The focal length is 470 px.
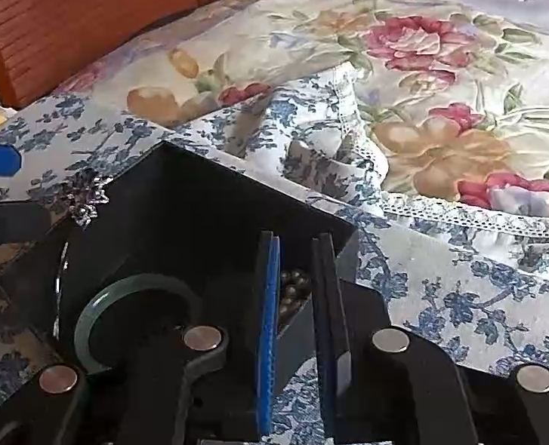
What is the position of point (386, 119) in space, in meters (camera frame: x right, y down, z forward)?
(0.197, -0.178, 0.788)

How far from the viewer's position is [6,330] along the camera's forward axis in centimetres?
24.1

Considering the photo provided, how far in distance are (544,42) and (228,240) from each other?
109.2 cm

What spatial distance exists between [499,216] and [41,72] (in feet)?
3.115

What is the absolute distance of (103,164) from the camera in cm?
33.8

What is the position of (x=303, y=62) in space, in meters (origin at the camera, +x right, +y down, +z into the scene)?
(0.062, -0.348, 0.969)

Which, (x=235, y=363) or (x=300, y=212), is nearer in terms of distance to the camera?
(x=235, y=363)

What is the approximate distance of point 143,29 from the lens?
3.628ft

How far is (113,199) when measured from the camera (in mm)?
243

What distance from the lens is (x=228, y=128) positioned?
751mm

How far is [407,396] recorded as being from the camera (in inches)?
2.79

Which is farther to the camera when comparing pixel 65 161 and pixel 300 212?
pixel 65 161

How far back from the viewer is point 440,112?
31.35 inches

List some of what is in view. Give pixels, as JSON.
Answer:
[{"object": "green bangle", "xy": [116, 305]}]

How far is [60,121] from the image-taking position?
387mm

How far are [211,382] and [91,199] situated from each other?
0.180m

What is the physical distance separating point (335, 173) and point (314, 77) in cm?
31.8

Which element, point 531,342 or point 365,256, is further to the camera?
point 365,256
